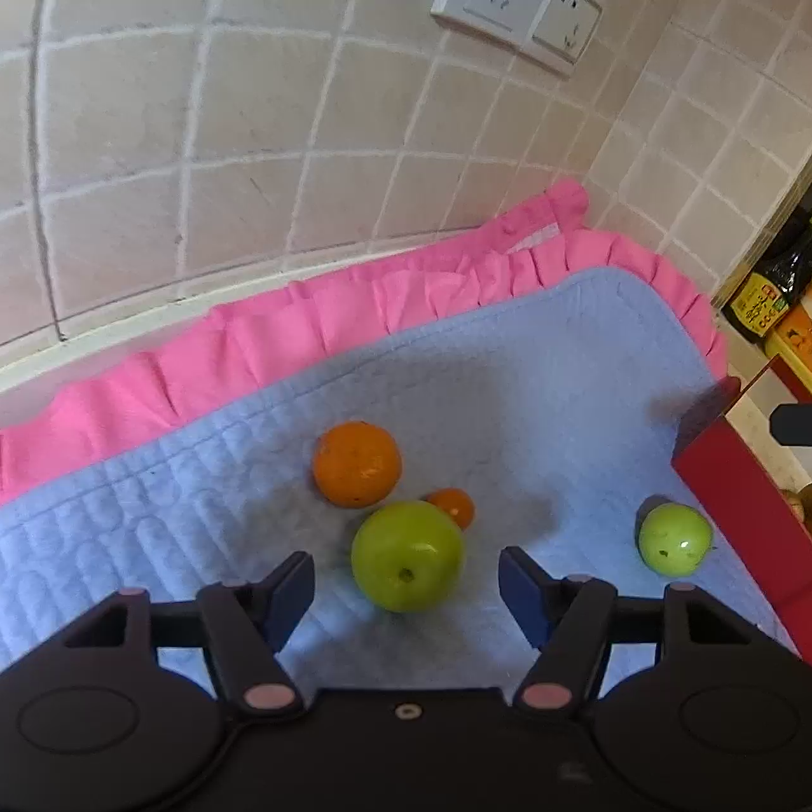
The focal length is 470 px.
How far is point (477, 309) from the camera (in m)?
0.361
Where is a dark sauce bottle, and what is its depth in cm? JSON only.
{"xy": [777, 287], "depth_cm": 51.0}
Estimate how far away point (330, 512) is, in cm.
22.3
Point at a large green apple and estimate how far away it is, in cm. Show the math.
Pixel: (407, 555)
Endpoints: (350, 557), (463, 557)
Apparent size = 463 - 350 = 113 px
Physical size ≈ 4.7 cm
Distance = focal length × physical size / apparent size = 470 × 4.7 / 113 = 19.5 cm
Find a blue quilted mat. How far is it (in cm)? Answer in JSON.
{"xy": [164, 509], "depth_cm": 19.1}
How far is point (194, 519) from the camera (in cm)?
19.5
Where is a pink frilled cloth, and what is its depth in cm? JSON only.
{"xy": [278, 331], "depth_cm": 26.2}
